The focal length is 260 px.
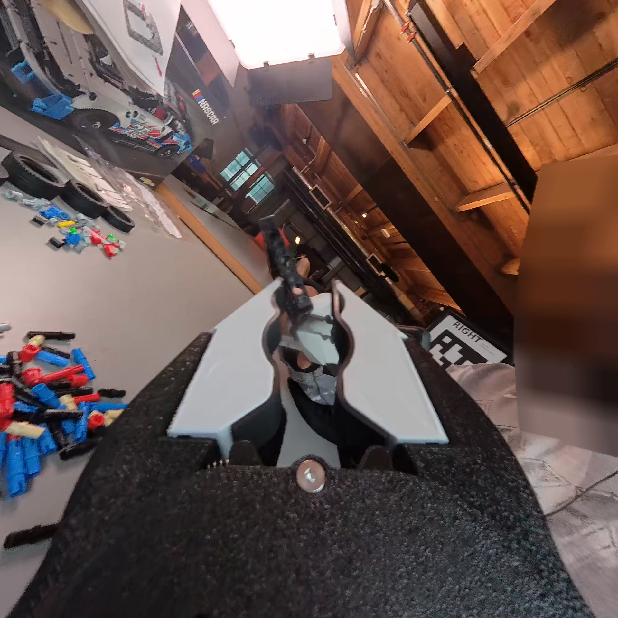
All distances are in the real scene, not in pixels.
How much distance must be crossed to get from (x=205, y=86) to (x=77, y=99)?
23.2cm

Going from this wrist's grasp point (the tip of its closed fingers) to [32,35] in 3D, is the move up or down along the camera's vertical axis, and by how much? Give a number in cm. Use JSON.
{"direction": "up", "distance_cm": 32.5}

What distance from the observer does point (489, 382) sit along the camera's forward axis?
392 mm

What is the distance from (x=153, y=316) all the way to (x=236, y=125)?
5867 mm

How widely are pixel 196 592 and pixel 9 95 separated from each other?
59.5 cm

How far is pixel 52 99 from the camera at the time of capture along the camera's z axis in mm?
381

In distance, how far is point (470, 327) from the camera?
82.6 cm

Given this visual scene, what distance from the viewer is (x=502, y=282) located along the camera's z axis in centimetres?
408.3

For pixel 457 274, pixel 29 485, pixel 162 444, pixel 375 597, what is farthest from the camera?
pixel 457 274

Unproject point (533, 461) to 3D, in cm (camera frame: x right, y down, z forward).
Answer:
(23.4, 15.9, 27.0)

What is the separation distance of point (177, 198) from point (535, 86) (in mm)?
3240

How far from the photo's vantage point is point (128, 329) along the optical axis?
0.766 feet

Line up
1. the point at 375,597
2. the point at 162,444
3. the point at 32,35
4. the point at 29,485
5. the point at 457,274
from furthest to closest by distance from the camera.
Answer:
the point at 457,274 > the point at 32,35 > the point at 29,485 > the point at 162,444 > the point at 375,597

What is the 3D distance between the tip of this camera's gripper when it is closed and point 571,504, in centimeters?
30.7

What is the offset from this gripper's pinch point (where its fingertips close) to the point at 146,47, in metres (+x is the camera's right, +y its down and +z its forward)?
(-0.206, -0.318, 0.178)

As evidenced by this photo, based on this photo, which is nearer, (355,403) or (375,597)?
(375,597)

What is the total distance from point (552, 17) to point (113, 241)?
3254 millimetres

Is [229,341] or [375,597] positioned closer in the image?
[375,597]

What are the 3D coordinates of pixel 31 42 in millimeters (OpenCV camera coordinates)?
(-348, -335, 326)

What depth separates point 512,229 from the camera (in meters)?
3.625

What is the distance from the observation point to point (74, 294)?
21.2cm

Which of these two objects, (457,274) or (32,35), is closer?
(32,35)

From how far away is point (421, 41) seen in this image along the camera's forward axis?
8.239ft

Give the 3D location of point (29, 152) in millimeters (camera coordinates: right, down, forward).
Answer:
(-347, -194, 322)

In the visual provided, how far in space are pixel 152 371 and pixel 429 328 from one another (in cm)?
87.0

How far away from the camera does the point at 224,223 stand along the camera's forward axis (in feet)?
3.907

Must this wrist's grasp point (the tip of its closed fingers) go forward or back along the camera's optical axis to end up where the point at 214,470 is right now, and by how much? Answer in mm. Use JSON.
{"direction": "back", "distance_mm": 100}
